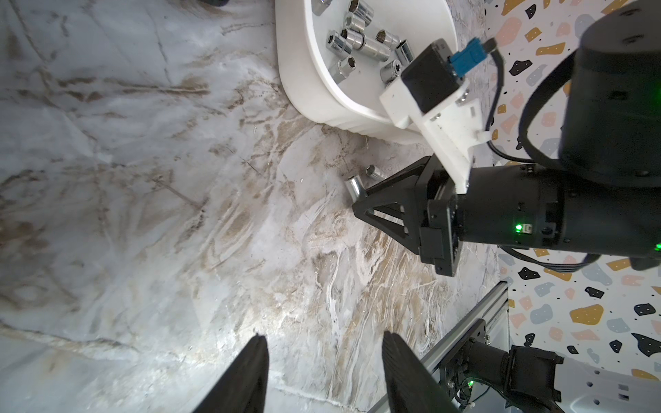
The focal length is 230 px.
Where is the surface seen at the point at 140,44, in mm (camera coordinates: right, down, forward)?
(-119, -102, 148)

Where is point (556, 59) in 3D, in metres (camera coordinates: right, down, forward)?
(0.524, -0.332, 0.529)

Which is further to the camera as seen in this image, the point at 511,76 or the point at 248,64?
the point at 511,76

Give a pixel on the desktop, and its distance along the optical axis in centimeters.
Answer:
[179,179], 16.0 centimeters

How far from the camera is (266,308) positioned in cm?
19.8

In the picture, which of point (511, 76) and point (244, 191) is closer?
point (244, 191)

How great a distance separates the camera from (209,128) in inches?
6.77

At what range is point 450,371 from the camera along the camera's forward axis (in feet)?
1.29

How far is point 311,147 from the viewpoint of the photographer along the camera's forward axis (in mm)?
231

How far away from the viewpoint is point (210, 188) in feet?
0.56

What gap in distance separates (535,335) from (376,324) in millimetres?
607

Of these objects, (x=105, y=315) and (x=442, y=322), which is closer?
(x=105, y=315)

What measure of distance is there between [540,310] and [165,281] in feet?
2.67

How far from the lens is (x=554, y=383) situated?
336mm

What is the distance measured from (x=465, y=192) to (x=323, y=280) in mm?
148

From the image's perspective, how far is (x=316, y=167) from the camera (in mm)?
234

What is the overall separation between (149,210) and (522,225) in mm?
239

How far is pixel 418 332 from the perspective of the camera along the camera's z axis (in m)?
0.35
